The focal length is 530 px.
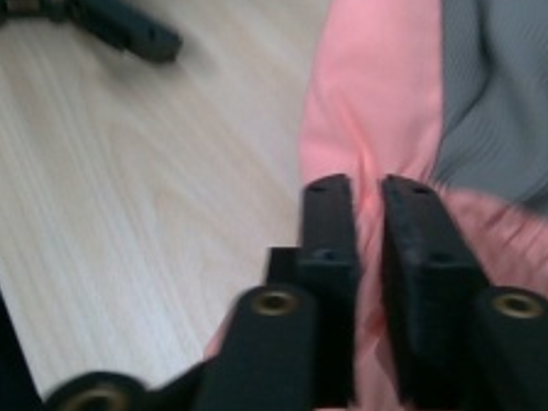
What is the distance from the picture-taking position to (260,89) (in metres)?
0.210

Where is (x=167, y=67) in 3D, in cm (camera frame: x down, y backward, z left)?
(-6.0, -23.2, 4.6)

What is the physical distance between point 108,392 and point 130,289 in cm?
13.8

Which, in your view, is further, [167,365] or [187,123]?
[187,123]

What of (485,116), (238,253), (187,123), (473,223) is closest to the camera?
(473,223)

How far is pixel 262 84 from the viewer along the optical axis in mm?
210

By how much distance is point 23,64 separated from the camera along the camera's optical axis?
0.875 feet

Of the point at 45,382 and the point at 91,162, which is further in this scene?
the point at 91,162

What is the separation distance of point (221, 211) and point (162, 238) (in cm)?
2.4

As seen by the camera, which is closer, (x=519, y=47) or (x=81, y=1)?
(x=519, y=47)

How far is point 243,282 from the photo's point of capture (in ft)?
0.588

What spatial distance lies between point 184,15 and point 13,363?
0.194m

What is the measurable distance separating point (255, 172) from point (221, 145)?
0.80 inches

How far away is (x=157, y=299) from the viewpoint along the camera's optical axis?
0.617ft

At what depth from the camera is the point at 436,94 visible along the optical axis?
0.164 meters

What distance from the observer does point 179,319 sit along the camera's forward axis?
0.182m

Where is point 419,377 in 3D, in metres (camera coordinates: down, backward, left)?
(0.025, -0.077, -0.021)

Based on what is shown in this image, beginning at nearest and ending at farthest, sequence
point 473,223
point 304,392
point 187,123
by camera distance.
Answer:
1. point 304,392
2. point 473,223
3. point 187,123

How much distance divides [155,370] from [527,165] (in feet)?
0.434

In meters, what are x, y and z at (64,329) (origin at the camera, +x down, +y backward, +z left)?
(0.044, -0.196, 0.074)

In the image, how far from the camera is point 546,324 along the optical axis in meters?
0.063

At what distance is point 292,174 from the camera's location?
0.189 m

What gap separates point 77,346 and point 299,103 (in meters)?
0.117
